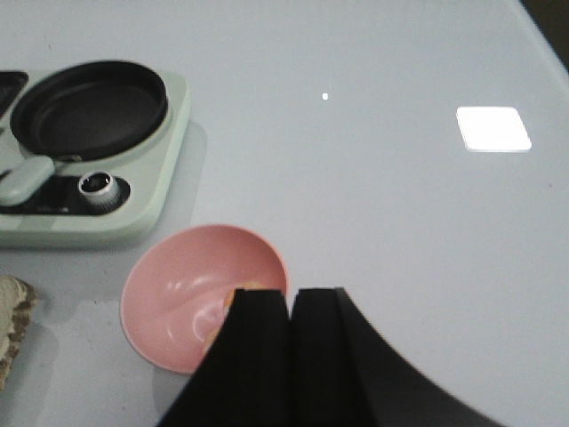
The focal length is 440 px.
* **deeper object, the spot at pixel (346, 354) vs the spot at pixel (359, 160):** the spot at pixel (359, 160)
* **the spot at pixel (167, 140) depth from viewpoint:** 47.1 cm
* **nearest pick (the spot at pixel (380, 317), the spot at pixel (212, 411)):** the spot at pixel (212, 411)
